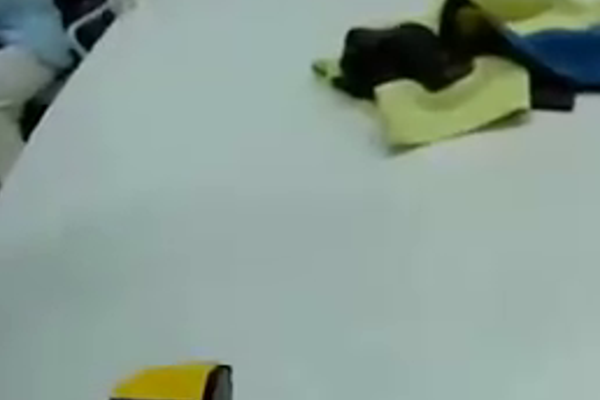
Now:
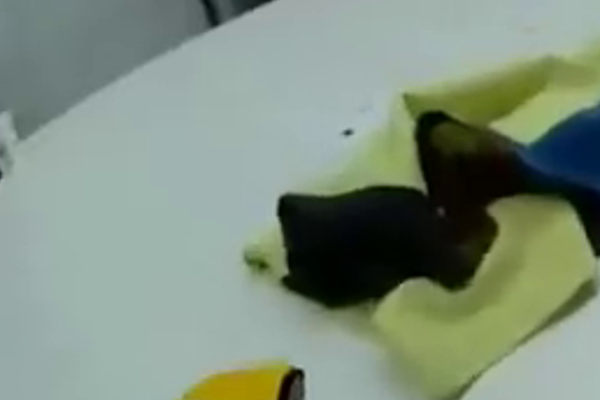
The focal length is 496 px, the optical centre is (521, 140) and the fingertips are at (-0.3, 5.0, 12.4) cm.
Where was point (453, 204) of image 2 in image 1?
[456, 53]
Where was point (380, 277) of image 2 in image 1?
[388, 75]
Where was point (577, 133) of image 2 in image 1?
[556, 38]
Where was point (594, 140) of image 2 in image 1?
[565, 44]
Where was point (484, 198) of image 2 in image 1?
[475, 53]
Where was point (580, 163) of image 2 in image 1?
[548, 53]
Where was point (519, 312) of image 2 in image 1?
[467, 116]
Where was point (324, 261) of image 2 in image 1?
[358, 62]
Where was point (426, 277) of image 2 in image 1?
[416, 81]
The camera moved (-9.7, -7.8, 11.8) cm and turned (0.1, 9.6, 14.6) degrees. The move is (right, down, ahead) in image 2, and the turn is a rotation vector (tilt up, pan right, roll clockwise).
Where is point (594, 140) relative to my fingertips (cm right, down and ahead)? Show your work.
In image 1: (565, 44)
Lens distortion: small
With the camera's turn undone = (565, 44) rotated by (-0.1, -9.6, -14.6) degrees = (457, 47)
Parallax in x = 457 − 594 = -137 px
Pixels from centre = 457 − 521 = -64 px
Depth = (focal length × move right − pixels from centre × move ahead) / parallax = (496 × (-9.7) − (-64) × 11.8) / (-137) = (-4811.2 − (-755.2)) / (-137) = -4056 / (-137) = 29.6 cm
Right of the camera = (x − centre x) × depth / focal length = (594 − 521) × 29.6 / 496 = 4.4 cm
Down from the camera = (y − centre y) × depth / focal length = (140 − 140) × 29.6 / 496 = 0.0 cm
From the fingertips = (right, down, depth) − fingertips = (4.4, 0.0, 29.6) − (-0.3, 5.0, 12.4) = (4.7, -5.0, 17.2) cm
Between the fingers? no
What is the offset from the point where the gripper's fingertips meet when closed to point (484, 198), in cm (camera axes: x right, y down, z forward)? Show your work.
In image 1: (475, 53)
Lens distortion: small
With the camera's turn undone = (475, 53) rotated by (-0.1, -9.6, -14.6) degrees = (369, 77)
Parallax in y = 77 − 198 = -121 px
Pixels from centre = 77 − 140 = -63 px
Depth = (focal length × move down − pixels from centre × move ahead) / parallax = (496 × (-7.8) − (-63) × 11.8) / (-121) = (-3868.8 − (-743.4)) / (-121) = -3125.4 / (-121) = 25.8 cm
Right of the camera = (x − centre x) × depth / focal length = (484 − 521) × 25.8 / 496 = -1.9 cm
Down from the camera = (y − centre y) × depth / focal length = (198 − 140) × 25.8 / 496 = 3.0 cm
From the fingertips = (right, down, depth) − fingertips = (-1.9, 3.0, 25.8) − (-0.3, 5.0, 12.4) = (-1.6, -2.0, 13.4) cm
Between the fingers? no
